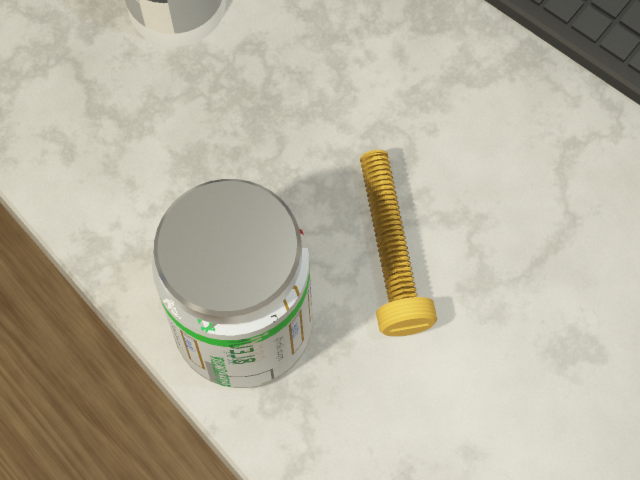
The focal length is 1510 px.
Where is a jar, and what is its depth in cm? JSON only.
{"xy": [234, 282], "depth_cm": 67.8}
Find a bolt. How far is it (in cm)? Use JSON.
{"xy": [393, 253], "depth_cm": 78.0}
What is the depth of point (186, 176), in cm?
82.3
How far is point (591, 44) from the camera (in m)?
0.83
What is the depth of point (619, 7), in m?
0.84
